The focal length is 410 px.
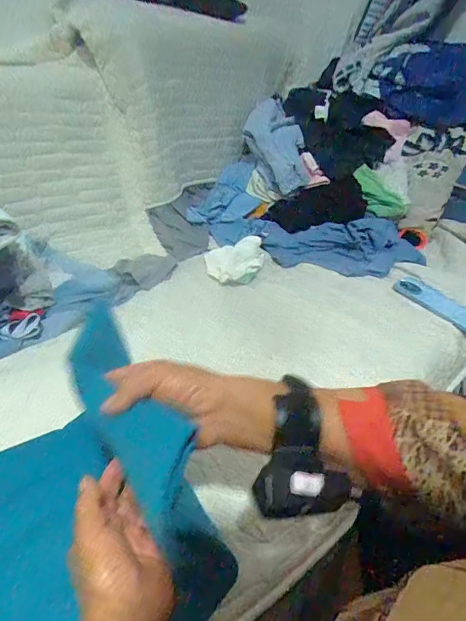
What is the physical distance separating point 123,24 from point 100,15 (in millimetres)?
43

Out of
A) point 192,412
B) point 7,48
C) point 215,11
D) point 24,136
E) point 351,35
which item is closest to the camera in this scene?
point 192,412

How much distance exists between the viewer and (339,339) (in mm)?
771

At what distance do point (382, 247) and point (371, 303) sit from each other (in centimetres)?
19.9

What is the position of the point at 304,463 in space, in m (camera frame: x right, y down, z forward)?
(0.054, 0.116, 0.312)

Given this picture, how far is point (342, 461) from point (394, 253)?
70.9 cm

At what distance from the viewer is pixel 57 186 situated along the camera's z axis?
2.612ft

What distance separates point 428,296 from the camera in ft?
2.68

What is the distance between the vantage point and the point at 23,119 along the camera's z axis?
729 mm

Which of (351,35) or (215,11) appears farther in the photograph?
(351,35)

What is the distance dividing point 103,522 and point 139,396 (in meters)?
0.10

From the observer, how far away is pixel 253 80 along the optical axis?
3.586 feet

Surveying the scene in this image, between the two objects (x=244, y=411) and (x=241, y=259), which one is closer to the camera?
(x=244, y=411)

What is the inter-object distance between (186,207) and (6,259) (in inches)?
19.39

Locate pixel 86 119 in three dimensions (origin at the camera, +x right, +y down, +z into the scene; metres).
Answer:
(-0.285, -0.373, 0.804)

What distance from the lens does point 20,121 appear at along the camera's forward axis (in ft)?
2.38

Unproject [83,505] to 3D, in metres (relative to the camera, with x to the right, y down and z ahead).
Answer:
(-0.113, 0.148, 0.312)

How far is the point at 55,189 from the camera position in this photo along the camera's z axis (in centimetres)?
79.5

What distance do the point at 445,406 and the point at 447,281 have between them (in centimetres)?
69.6

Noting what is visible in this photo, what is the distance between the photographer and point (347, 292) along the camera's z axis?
2.685ft

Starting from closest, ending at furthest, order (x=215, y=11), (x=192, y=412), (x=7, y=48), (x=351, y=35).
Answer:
1. (x=192, y=412)
2. (x=7, y=48)
3. (x=215, y=11)
4. (x=351, y=35)

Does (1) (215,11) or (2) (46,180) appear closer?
(2) (46,180)

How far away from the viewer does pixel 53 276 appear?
0.70 m
